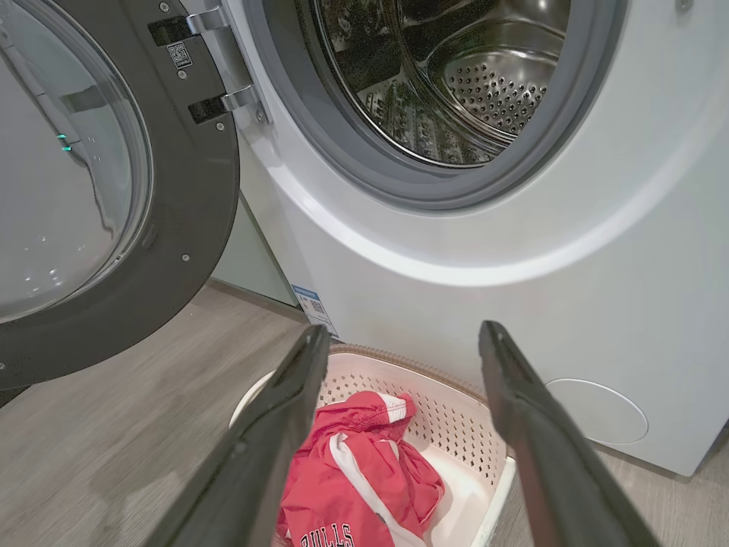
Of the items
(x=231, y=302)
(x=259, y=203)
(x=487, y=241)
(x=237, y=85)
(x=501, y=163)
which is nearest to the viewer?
(x=501, y=163)

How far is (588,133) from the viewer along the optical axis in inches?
9.63

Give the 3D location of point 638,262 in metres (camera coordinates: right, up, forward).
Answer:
(0.204, 0.008, 0.257)

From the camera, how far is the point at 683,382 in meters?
0.293

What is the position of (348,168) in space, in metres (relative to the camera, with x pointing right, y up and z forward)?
(-0.018, 0.116, 0.416)

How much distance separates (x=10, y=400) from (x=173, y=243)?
774 mm

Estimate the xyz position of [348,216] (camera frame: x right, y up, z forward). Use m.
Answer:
(-0.020, 0.071, 0.468)

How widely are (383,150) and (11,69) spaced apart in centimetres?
34.0

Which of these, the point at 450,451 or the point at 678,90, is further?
the point at 450,451

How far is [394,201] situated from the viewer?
1.328 ft

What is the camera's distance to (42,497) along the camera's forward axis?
0.616 m

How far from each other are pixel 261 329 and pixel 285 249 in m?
0.306

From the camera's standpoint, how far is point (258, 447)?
6.8cm

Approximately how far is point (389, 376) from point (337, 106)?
335 mm

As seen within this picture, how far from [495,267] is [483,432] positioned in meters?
0.181

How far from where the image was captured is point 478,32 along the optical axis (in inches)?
23.16

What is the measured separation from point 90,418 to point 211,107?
0.673 meters

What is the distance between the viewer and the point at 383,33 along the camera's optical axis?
22.70 inches

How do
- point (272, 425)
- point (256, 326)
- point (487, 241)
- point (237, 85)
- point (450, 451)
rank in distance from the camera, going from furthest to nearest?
point (256, 326), point (450, 451), point (237, 85), point (487, 241), point (272, 425)

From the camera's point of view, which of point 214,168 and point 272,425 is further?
point 214,168

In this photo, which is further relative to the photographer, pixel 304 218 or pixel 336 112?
pixel 304 218

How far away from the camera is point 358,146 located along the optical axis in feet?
1.395

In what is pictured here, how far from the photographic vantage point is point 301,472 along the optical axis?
41.3cm
